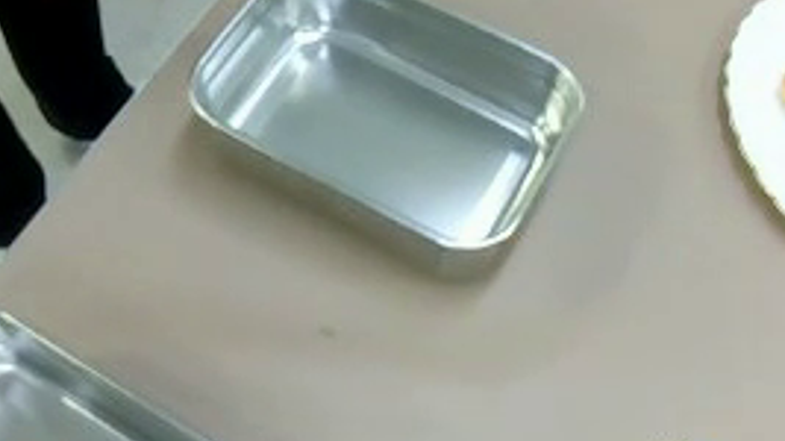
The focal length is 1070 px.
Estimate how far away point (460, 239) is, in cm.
55.4
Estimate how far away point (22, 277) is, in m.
0.55
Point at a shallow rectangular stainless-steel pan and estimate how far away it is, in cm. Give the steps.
Pixel: (398, 110)
Edges: (229, 23), (538, 187)
Apparent span = √((538 - 229)² + (187 - 23)²) = 350 px
Real span ≈ 18.6 cm
Distance = focal length · real span / apparent span = 1070 · 18.6 / 350 = 56.9 cm
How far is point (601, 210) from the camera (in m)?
0.56
